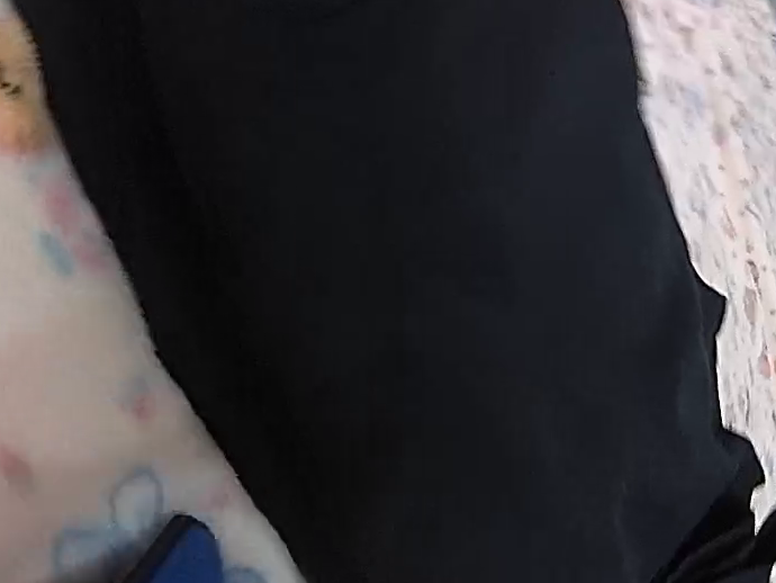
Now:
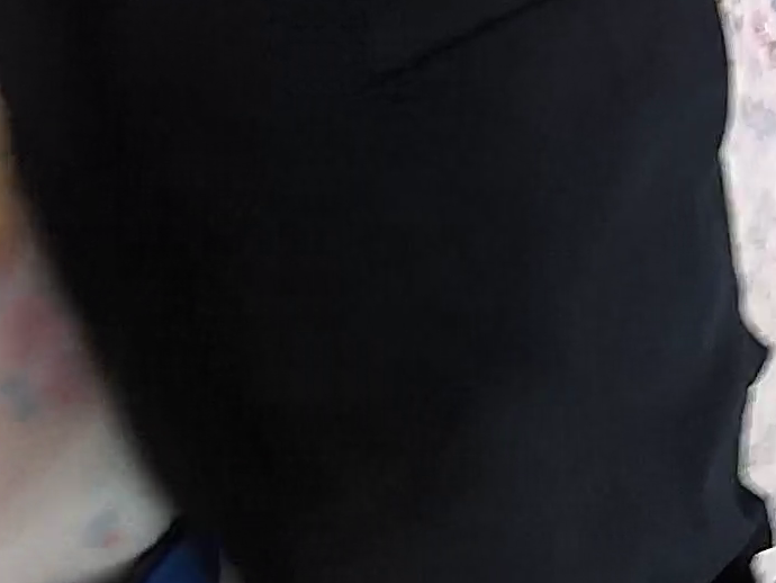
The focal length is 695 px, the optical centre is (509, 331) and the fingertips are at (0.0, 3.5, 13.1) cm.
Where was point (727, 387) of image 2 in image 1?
[681, 327]
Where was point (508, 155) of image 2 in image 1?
[434, 92]
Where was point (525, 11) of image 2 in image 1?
out of view
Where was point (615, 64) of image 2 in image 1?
[518, 24]
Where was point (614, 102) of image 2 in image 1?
[521, 55]
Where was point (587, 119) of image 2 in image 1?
[498, 67]
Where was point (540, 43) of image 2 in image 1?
[449, 6]
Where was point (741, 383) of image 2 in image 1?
[699, 322]
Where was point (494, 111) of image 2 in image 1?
[417, 58]
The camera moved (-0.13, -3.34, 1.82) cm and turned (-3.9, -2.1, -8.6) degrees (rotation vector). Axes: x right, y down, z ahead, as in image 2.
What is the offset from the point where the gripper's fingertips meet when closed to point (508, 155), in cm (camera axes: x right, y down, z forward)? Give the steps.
In image 1: (434, 92)
Lens distortion: too large to triangulate
Depth by eye ≈ 12.0 cm
Right of the camera = (x - centre x) * depth / focal length = (508 - 509) * 12.0 / 695 = 0.0 cm
Down from the camera = (y - centre y) * depth / focal length = (155 - 331) * 12.0 / 695 = -3.0 cm
Offset = (right, down, depth) - fingertips = (0.0, -3.0, 12.0) - (0.0, 3.5, 13.1) = (0.0, -6.5, -1.1) cm
Would closing now pinch that exact spot? no
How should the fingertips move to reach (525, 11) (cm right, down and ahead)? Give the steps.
In image 1: out of view, so can't triangulate
Depth by eye ≈ 11.9 cm
Right of the camera ≈ 0.3 cm
Down from the camera ≈ -5.9 cm
Offset = (right, down, depth) - fingertips = (0.3, -5.9, 11.9) - (0.0, 3.5, 13.1) = (0.3, -9.4, -1.2) cm
Would closing now pinch that exact spot? no
